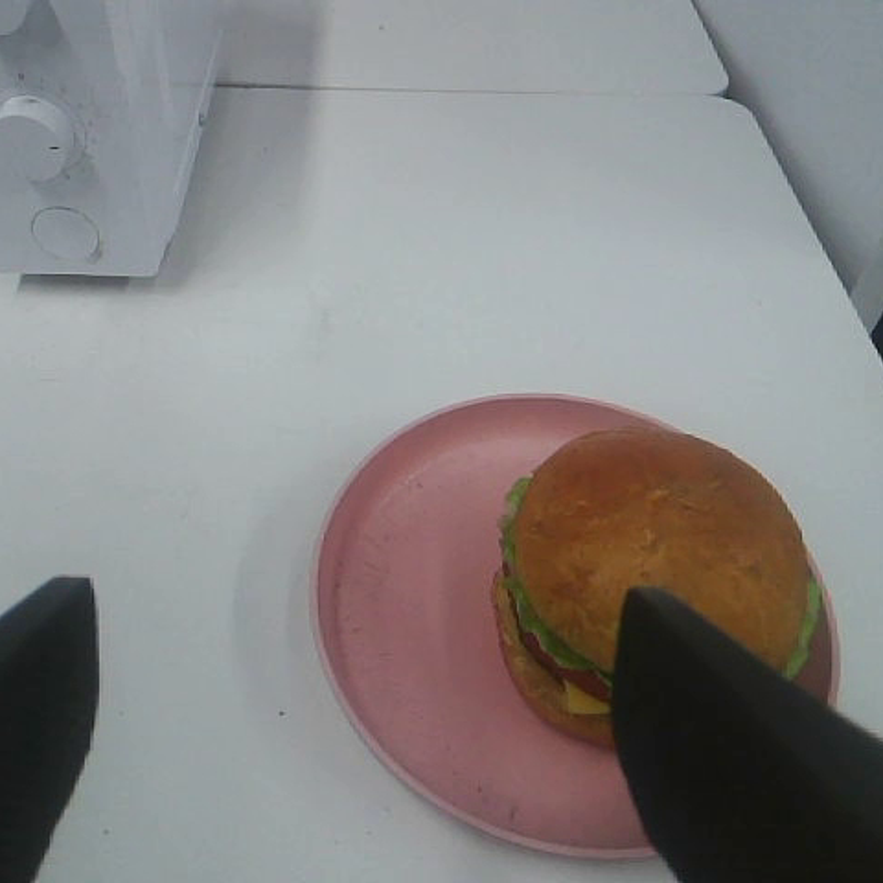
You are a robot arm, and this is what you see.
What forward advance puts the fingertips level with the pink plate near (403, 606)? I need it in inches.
9.1 inches in the pointing direction.
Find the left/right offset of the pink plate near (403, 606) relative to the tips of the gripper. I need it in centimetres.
Estimate: 2.1 centimetres to the right.
